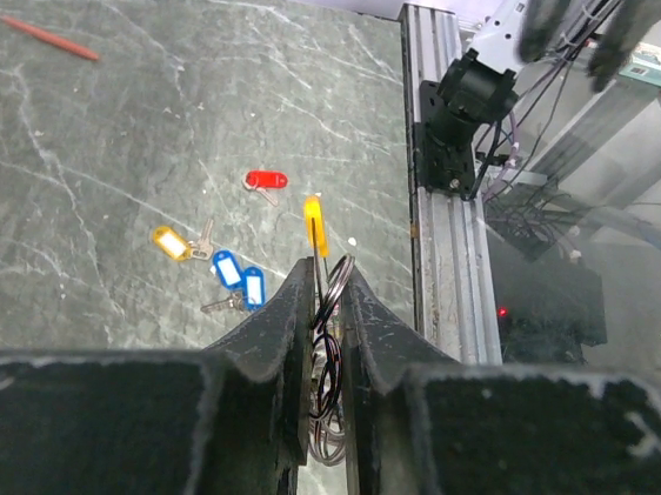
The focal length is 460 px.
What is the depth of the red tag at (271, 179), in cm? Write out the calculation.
Real size ≈ 4.9 cm
Endpoints: (246, 178), (287, 180)
Size in pixels = √((287 - 246)² + (180 - 178)²) = 41 px
Distance from the camera = focal length · real size / size in pixels = 460 · 4.9 / 41 = 55.0 cm
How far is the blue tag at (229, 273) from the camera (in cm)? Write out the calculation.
Real size ≈ 4.8 cm
Endpoints: (218, 250), (237, 288)
Size in pixels = √((237 - 218)² + (288 - 250)²) = 42 px
Distance from the camera = focal length · real size / size in pixels = 460 · 4.8 / 42 = 52.6 cm
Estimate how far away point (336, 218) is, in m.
0.554
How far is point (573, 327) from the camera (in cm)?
54.7
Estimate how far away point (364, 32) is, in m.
0.739
